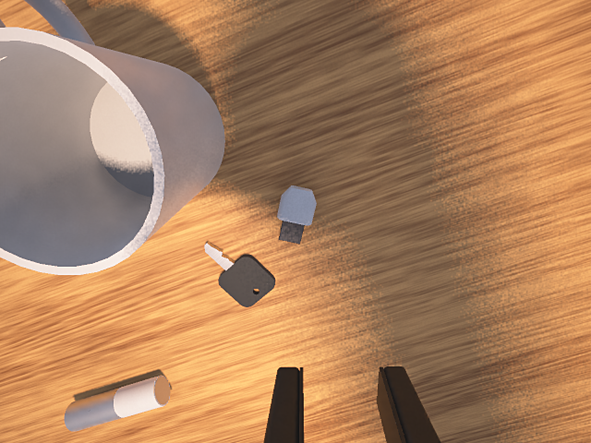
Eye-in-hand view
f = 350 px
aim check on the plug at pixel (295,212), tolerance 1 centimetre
no

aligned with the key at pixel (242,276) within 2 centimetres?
no

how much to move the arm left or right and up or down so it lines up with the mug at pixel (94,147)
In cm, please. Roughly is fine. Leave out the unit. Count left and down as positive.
(12, -5)

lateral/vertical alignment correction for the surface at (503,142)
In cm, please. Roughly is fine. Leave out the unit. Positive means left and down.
(-9, -5)

